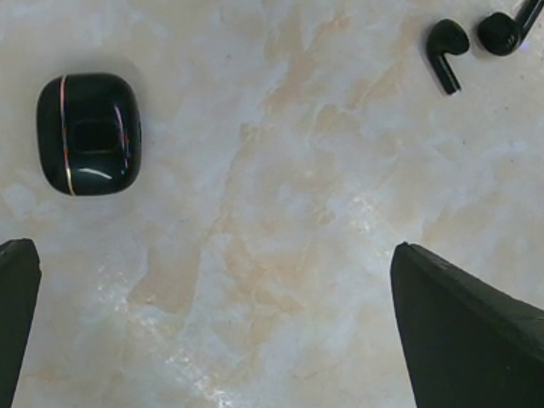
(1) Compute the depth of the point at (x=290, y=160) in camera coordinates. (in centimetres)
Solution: The point at (x=290, y=160) sits about 28.2 cm away.
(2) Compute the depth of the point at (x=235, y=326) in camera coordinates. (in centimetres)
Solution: The point at (x=235, y=326) sits about 29.5 cm away.
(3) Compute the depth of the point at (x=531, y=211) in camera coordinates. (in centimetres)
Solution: The point at (x=531, y=211) sits about 28.6 cm away.
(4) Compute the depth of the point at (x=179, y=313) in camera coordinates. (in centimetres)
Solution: The point at (x=179, y=313) sits about 29.4 cm away.
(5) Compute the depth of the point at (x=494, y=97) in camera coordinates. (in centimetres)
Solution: The point at (x=494, y=97) sits about 27.8 cm away.
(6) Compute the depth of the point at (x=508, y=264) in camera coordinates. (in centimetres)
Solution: The point at (x=508, y=264) sits about 29.0 cm away.
